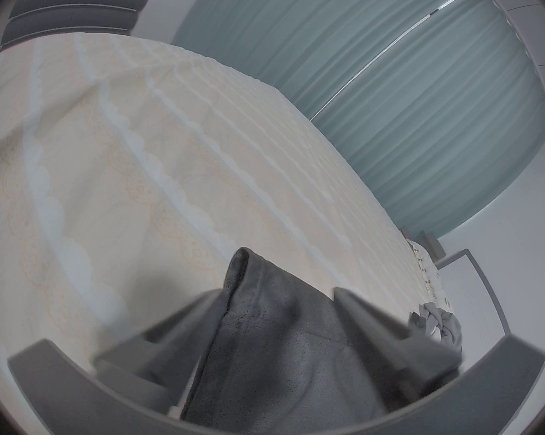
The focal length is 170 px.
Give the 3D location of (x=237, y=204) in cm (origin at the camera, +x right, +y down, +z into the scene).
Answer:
(-3.2, -1.2, 15.1)

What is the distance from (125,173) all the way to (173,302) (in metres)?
0.091

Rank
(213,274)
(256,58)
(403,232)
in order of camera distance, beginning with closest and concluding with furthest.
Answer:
(213,274) → (256,58) → (403,232)

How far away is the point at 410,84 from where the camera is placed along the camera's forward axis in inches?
29.16

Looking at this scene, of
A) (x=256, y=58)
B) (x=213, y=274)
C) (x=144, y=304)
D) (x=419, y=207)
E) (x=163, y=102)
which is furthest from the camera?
(x=419, y=207)

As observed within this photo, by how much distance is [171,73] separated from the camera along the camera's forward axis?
0.196 m

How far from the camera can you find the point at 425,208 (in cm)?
115.2

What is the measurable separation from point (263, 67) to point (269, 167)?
137.2cm

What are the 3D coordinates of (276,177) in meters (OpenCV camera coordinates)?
(0.006, -0.054, 0.224)

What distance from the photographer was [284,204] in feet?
0.658

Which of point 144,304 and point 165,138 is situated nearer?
point 144,304

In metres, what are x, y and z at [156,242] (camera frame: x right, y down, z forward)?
(-0.069, 0.016, 0.088)

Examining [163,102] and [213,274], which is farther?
[163,102]

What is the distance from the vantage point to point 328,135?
3.765 ft

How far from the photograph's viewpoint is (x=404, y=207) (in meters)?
1.222

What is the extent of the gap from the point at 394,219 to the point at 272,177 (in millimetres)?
1556

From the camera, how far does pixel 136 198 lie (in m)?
0.090

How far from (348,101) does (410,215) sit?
3.659 ft

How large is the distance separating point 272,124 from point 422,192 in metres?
1.469

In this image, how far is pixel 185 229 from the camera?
0.346 ft

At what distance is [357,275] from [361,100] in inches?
49.85

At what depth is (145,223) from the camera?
8.8 cm

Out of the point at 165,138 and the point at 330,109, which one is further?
the point at 330,109
